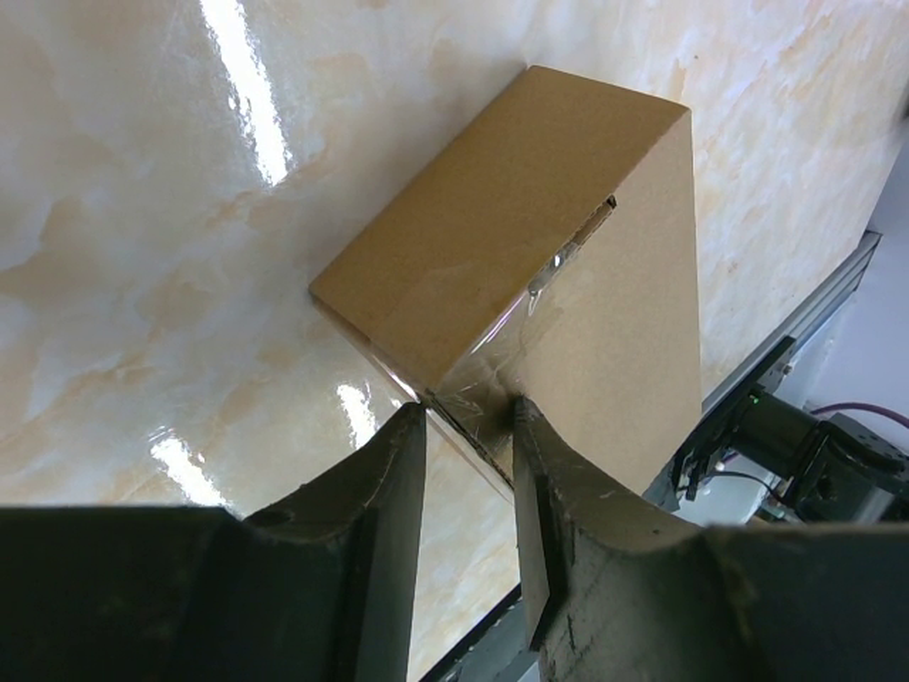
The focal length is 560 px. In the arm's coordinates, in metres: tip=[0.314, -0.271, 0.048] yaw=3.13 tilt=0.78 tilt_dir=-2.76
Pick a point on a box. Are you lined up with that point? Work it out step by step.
Box: pixel (529, 269)
Spot straight below the gripper: (465, 413)
Offset right in the image ≈ 0.008 m
Offset up in the image ≈ 0.044 m
Image right, in the arm's axes = (cos(yaw), sin(yaw)) = (cos(3.13), sin(3.13)) = (-1.000, 0.012)
Image up, in the arm's axes = (-sin(yaw), cos(yaw)) = (-0.012, -1.000)
Move = offset right × image right + offset up × image up = 0.008 × (-1.000, 0.012) + 0.044 × (-0.012, -1.000) = (-0.009, -0.044) m
Target = tip + move = (0.314, -0.271) + (-0.009, -0.044) = (0.305, -0.315) m
Distance to move = √((-0.009)² + (-0.044)²) = 0.045 m
Lined up (within 0.02 m)? 0.045 ≥ 0.02, so no
